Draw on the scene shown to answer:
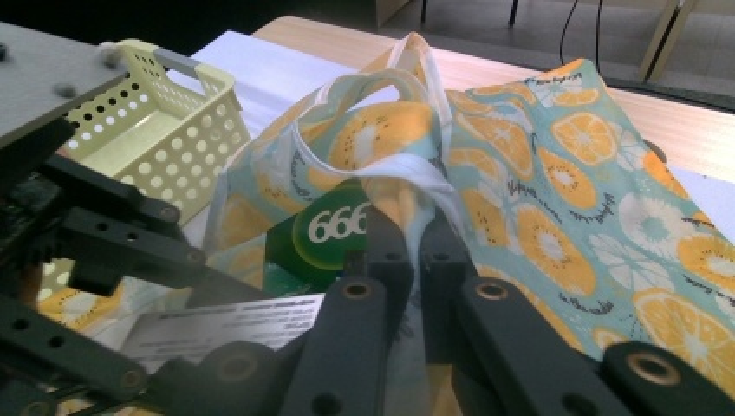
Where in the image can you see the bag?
(557, 174)

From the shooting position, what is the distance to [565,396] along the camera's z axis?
0.05 m

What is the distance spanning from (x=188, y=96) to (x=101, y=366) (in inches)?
13.33

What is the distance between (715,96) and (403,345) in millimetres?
1586

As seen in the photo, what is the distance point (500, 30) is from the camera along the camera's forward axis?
5.376 ft

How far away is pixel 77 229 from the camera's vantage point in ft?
0.44

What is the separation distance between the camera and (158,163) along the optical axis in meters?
0.29

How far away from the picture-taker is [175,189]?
307 mm

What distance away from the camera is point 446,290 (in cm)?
7.8

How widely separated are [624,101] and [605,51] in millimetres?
1323

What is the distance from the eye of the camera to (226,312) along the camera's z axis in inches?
5.72

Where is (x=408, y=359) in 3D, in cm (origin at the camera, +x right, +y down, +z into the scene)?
(0.9, 3.3, 8.1)

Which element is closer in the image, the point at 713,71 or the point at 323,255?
the point at 323,255

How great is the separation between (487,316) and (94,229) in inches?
5.55

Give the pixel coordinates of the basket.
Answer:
[163,122]

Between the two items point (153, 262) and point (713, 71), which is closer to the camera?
point (153, 262)

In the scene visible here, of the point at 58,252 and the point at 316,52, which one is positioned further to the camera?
the point at 316,52

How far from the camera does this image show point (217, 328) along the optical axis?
0.14m

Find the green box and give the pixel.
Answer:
[325, 231]

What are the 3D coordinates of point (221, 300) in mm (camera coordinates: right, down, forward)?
(-59, 38, 152)
